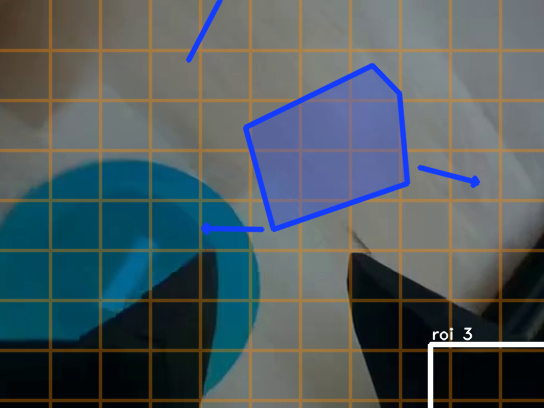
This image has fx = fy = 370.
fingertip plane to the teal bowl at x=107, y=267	78 mm
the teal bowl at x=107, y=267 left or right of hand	Left
